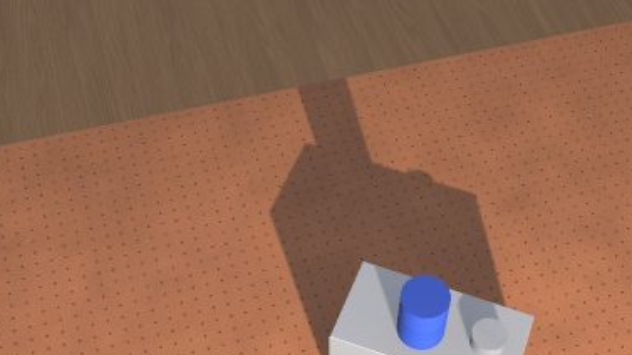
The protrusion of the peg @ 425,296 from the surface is 1.3 inches.
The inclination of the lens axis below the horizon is 51 deg.
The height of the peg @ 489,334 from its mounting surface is 0.4 inches.
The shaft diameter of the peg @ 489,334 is 0.8 inches.
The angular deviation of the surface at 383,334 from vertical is 90 deg.
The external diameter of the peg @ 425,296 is 1.0 inches.
